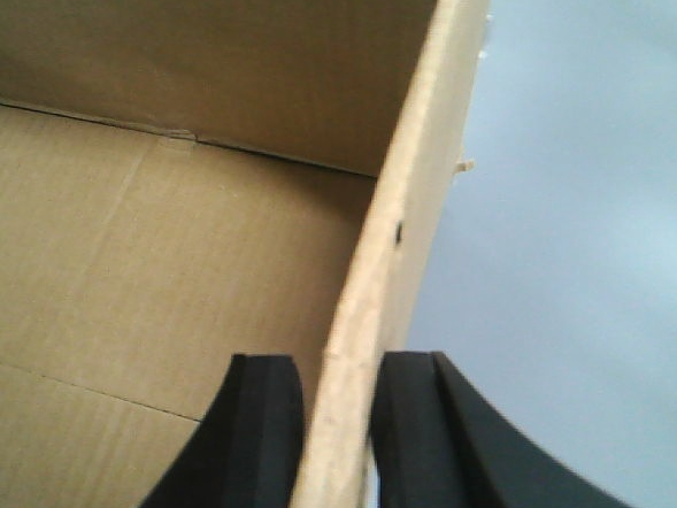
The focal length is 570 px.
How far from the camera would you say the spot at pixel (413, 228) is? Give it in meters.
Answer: Looks like 0.134 m.
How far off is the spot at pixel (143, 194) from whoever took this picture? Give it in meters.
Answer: I'd estimate 0.337 m.
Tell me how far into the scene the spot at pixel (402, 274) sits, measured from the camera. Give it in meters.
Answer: Estimated at 0.136 m.
